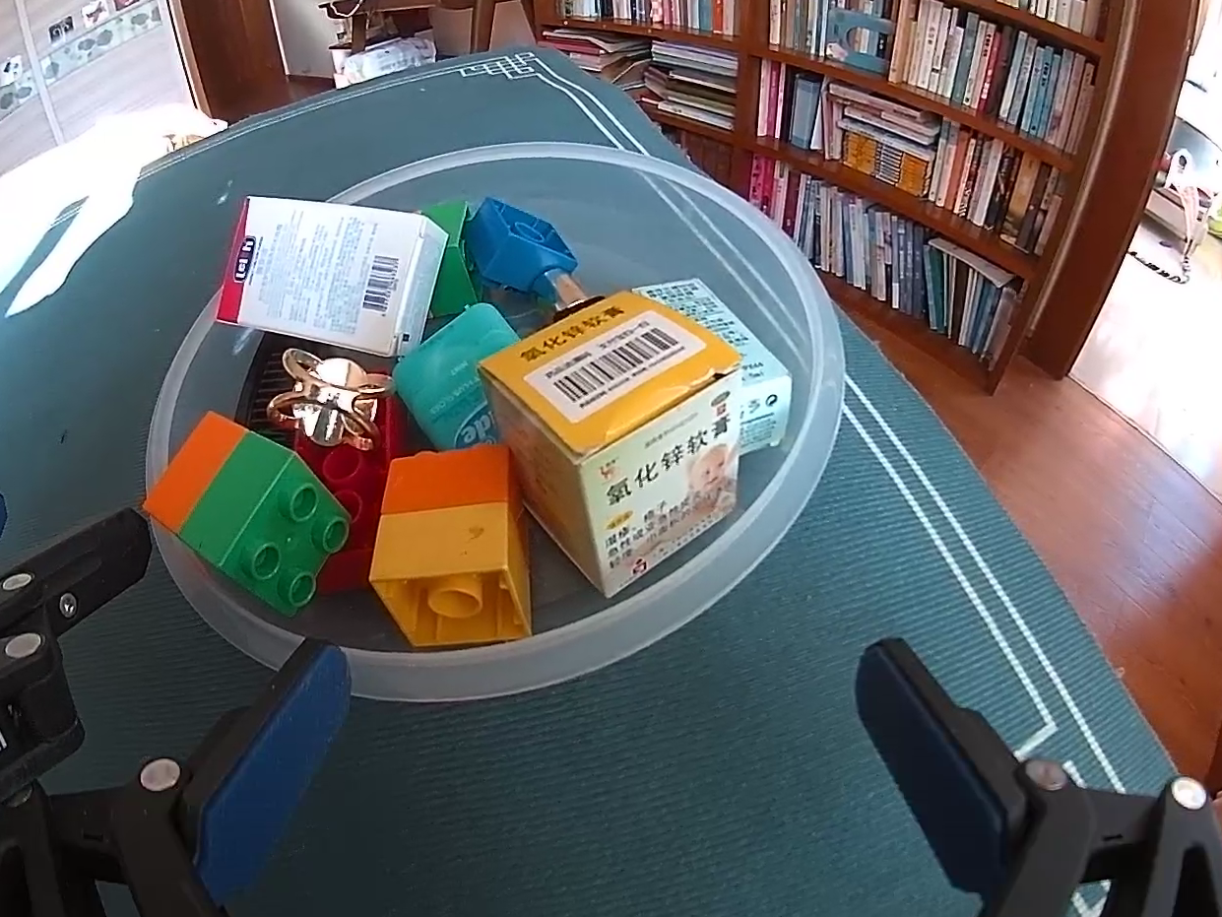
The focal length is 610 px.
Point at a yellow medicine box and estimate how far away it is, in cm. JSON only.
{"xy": [614, 408], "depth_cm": 11.7}
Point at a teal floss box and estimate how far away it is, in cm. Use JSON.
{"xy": [434, 381], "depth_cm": 15.3}
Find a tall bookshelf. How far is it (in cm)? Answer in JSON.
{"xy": [719, 150], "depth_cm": 143.8}
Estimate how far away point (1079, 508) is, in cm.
99.4
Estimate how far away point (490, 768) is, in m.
0.129
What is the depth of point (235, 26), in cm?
307.4
